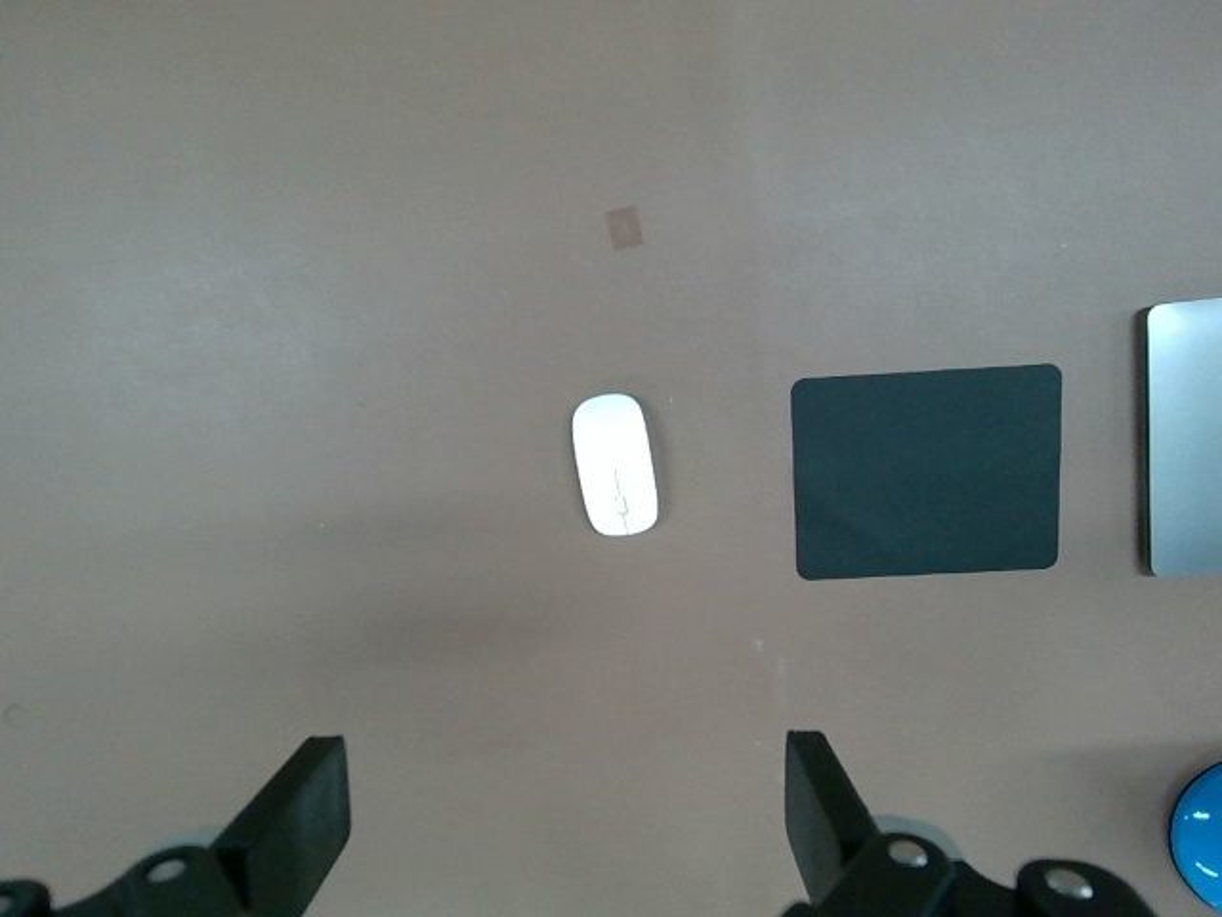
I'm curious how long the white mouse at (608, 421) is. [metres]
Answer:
0.114
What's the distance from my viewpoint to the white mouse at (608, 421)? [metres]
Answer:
0.584
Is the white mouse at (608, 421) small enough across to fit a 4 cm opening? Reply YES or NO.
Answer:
NO.
